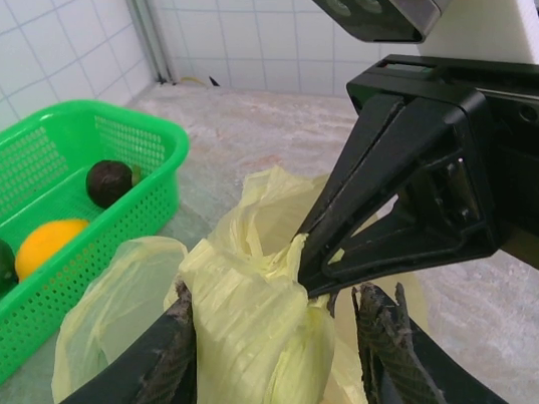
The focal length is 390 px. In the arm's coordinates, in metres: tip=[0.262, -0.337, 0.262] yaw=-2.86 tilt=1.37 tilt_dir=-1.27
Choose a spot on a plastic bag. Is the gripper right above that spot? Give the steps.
Plastic bag: pixel (247, 322)
Spot straight below the gripper: (281, 308)
Error right in the image ~ -0.007 m
Error up in the image ~ -0.006 m
Image right, in the arm's axes = (cos(yaw), sin(yaw)) = (cos(-2.86), sin(-2.86)) = (-0.961, -0.278)
Image up, in the arm's axes = (-sin(yaw), cos(yaw)) = (0.278, -0.961)
Move = error right * image right + error up * image up = -0.007 * (-0.961, -0.278) + (-0.006) * (0.278, -0.961) = (0.005, 0.008) m
Goal = tip + move = (0.262, -0.337) + (0.005, 0.008) = (0.267, -0.329) m
Length of the move = sqrt(0.005**2 + 0.008**2) = 0.009 m
Lined up (within 0.02 m)? 0.009 < 0.02, so yes
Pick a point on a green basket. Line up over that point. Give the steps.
Green basket: pixel (152, 186)
Spot straight below the gripper: (281, 308)
Error right in the image ~ -0.147 m
Error up in the image ~ 0.247 m
Image right, in the arm's axes = (cos(yaw), sin(yaw)) = (cos(-2.86), sin(-2.86)) = (-0.961, -0.278)
Image up, in the arm's axes = (-sin(yaw), cos(yaw)) = (0.278, -0.961)
Move = error right * image right + error up * image up = -0.147 * (-0.961, -0.278) + 0.247 * (0.278, -0.961) = (0.210, -0.197) m
Goal = tip + move = (0.262, -0.337) + (0.210, -0.197) = (0.472, -0.534) m
Length of the move = sqrt(0.210**2 + (-0.197)**2) = 0.288 m
Lined up before moving (within 0.02 m)? 0.288 >= 0.02, so no
